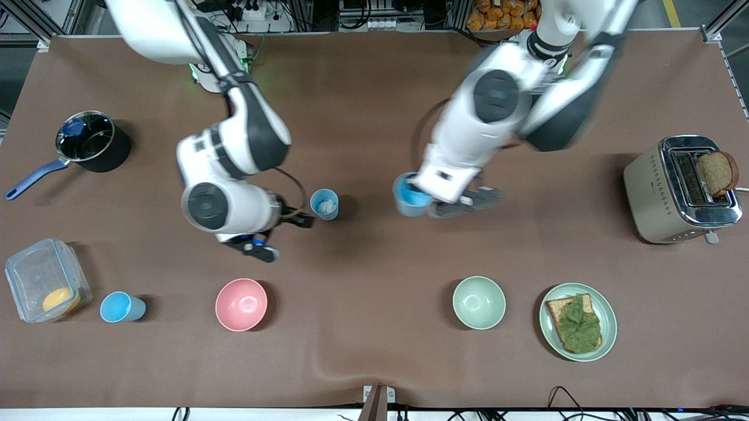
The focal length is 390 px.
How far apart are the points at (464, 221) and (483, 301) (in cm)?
22.7
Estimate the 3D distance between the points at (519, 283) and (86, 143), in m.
1.352
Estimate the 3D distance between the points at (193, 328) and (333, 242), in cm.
43.3
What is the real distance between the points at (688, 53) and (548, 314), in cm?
105.4
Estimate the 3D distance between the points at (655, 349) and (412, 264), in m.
0.649
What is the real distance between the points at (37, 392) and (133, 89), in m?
0.925
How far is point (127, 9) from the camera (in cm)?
55.3
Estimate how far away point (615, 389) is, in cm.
95.2
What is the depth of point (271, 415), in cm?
95.5
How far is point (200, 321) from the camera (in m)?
1.029
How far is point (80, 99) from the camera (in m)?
1.281
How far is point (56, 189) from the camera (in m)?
1.170
